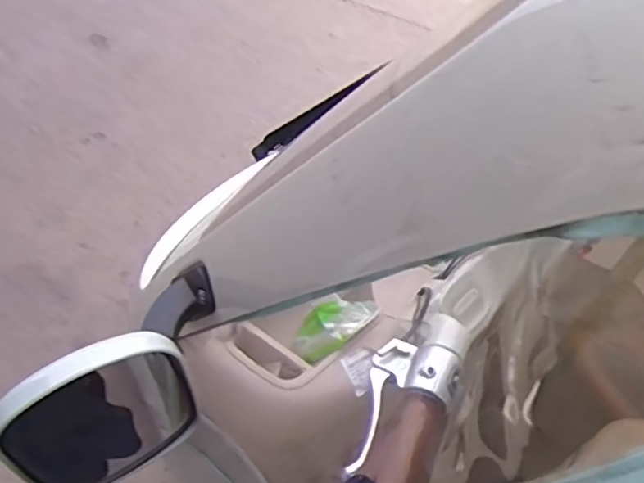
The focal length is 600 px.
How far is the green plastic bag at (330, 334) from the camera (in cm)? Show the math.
Endpoints: (303, 360), (371, 300)
True span ~ 12.1 cm
Apparent span = sqrt((371 - 303)**2 + (360 - 300)**2) = 91 px
Depth = focal length * true span / apparent span = 600 * 12.1 / 91 = 79.8 cm
